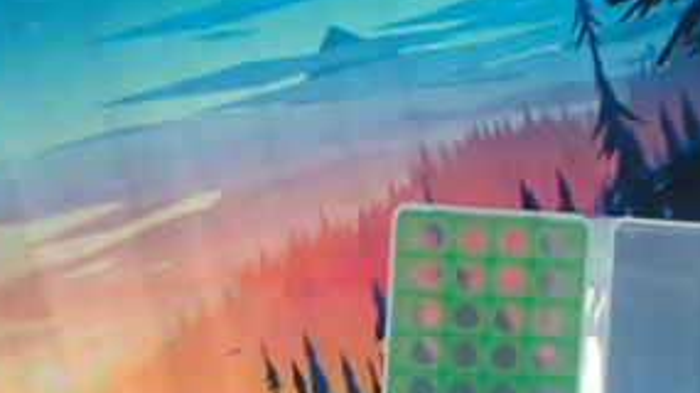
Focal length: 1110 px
What's the distance from my viewpoint to the spot at pixel (82,175)?
1. 631mm
2. 1187mm
Answer: 1
In terms of distance to the camera, which is greater: the spot at pixel (399,340) or the spot at pixel (566,6)?
1. the spot at pixel (399,340)
2. the spot at pixel (566,6)
Answer: 2
How far away from the viewer does the spot at pixel (246,246) sit?
1. 1348mm
2. 917mm
3. 424mm
4. 624mm
Answer: 4
how about the spot at pixel (435,377), is it farther than 1000mm from the camera
1. Yes
2. No
Answer: 2
